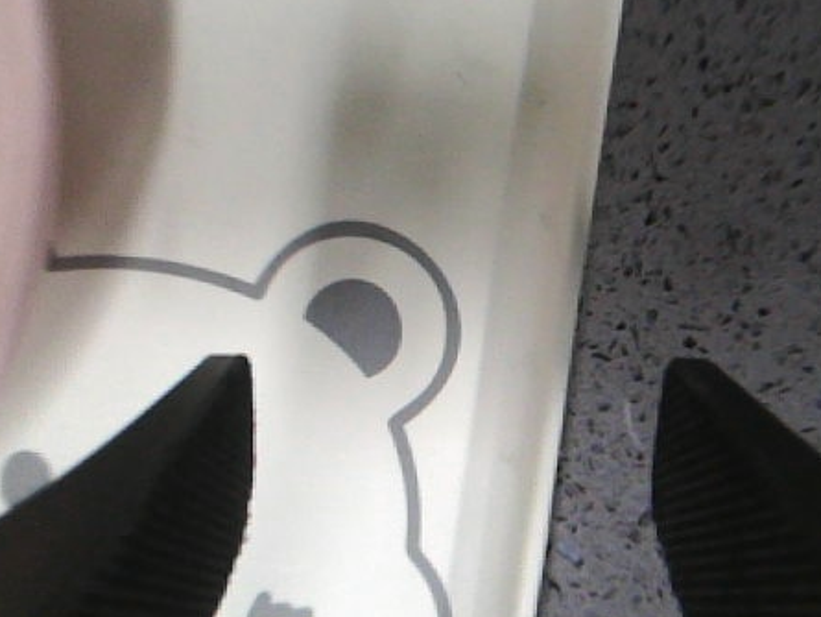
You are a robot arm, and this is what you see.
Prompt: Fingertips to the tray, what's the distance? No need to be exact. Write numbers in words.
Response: Seven centimetres.

